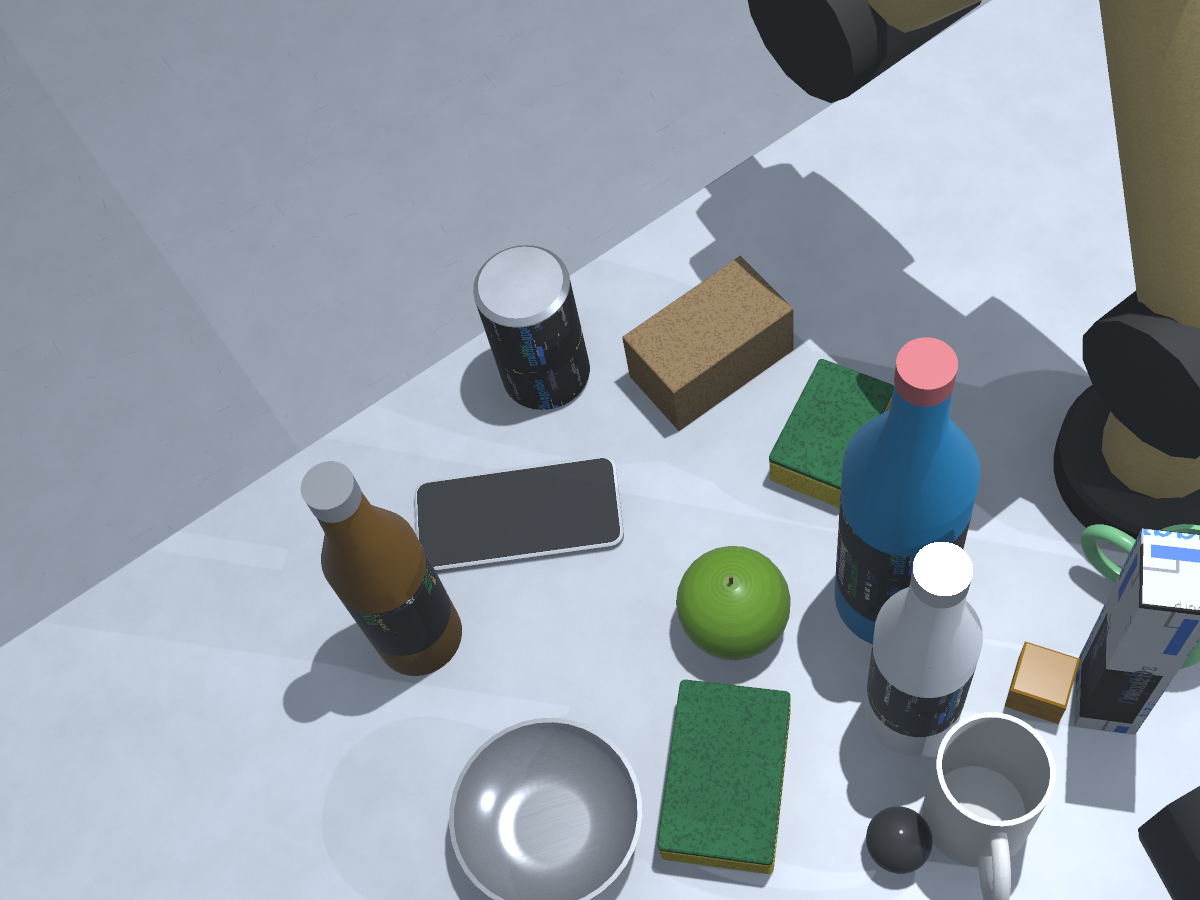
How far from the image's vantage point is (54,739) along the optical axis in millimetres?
1023

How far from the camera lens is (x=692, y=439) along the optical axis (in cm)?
107.4

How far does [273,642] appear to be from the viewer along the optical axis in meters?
1.038

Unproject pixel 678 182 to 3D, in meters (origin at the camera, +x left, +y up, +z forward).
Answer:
(-0.117, 0.397, 2.222)

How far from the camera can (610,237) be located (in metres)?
2.189

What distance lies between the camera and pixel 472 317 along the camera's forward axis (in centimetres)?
215.1

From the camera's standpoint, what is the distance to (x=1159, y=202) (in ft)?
2.539

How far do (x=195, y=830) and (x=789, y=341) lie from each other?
529 mm

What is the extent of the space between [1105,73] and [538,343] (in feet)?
1.721

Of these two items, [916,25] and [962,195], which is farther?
[962,195]

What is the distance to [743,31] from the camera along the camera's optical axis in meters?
2.345

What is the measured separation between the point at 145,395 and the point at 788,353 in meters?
1.320

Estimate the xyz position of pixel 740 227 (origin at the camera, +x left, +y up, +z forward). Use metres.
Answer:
(-0.109, 0.172, 1.156)

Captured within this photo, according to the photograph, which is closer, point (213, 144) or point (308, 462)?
point (308, 462)

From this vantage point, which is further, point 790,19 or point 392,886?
point 392,886

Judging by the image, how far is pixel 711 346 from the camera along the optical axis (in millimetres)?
1042

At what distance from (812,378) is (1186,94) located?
372mm
